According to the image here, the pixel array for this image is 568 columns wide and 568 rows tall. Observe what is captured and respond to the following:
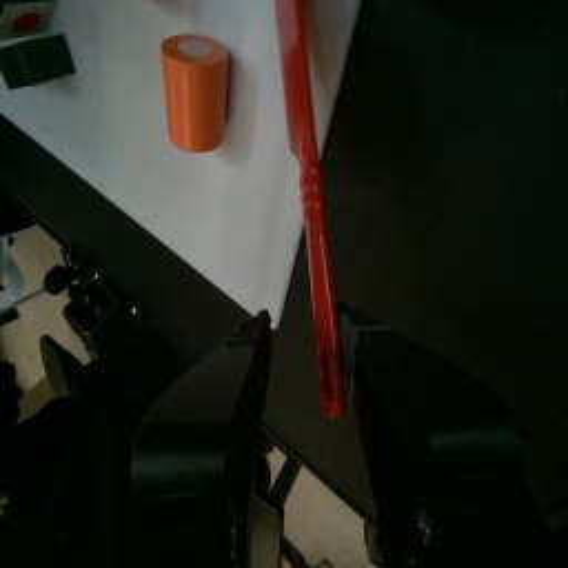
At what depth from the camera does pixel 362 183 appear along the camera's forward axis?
189 mm

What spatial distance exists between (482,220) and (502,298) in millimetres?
33

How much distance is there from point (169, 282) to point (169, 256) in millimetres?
24

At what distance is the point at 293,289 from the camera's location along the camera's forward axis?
0.794ft

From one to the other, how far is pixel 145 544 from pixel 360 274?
167 mm

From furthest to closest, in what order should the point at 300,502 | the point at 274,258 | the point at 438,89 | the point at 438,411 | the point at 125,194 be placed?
1. the point at 300,502
2. the point at 125,194
3. the point at 274,258
4. the point at 438,89
5. the point at 438,411

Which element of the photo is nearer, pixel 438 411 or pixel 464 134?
pixel 438 411

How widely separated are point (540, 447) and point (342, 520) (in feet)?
4.99

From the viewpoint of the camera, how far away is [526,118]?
0.465ft

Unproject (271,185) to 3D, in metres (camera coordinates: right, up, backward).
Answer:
(-0.009, 0.045, -0.217)

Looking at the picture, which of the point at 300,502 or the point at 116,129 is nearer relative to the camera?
the point at 116,129

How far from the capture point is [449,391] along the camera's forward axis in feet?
0.26

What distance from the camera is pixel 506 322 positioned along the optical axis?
0.577ft

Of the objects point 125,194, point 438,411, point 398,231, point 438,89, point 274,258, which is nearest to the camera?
point 438,411

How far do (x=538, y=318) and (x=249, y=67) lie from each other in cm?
17.9

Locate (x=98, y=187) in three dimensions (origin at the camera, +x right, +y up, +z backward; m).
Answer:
(-0.172, 0.066, -0.319)

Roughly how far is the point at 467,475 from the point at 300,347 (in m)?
0.19

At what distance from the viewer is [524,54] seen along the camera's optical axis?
135 mm

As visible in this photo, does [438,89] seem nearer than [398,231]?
Yes

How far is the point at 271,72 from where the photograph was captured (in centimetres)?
18.9

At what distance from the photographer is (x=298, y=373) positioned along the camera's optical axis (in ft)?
0.89

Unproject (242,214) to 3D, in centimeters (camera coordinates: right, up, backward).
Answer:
(-2.9, 3.5, -23.8)

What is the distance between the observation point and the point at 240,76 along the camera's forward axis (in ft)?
0.66
